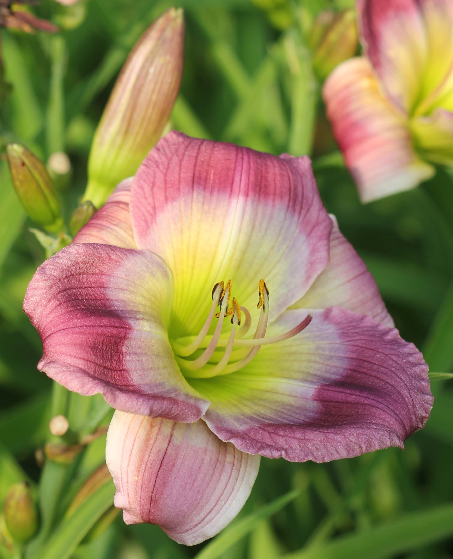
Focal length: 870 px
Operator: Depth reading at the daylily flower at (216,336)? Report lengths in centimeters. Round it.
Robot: Approximately 25 centimeters.
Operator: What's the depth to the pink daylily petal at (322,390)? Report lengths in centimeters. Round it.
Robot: Approximately 26 centimeters.
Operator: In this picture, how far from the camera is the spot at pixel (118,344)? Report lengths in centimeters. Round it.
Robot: Approximately 24 centimeters.
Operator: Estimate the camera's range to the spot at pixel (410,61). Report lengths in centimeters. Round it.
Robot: Approximately 35 centimeters.
